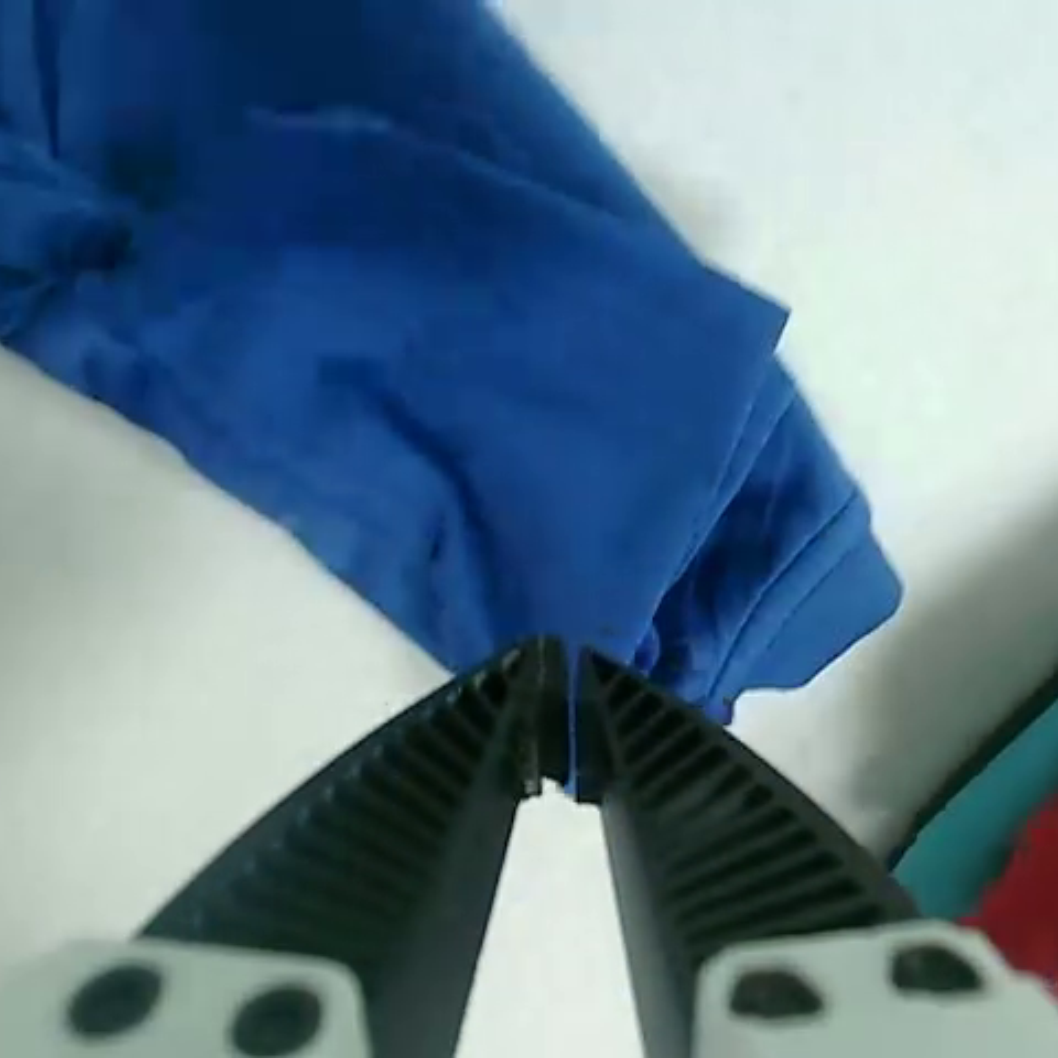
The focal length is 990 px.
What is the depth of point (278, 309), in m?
0.191
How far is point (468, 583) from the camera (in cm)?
20.4
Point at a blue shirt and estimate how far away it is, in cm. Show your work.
Pixel: (382, 333)
Edge pixels: (259, 512), (545, 78)
Apparent size = sqrt((545 - 259)^2 + (512 - 78)^2) = 520 px
Actual size ≈ 10.4 cm
Depth = focal length * actual size / apparent size = 990 * 10.4 / 520 = 19.8 cm
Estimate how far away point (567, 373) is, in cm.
19.9
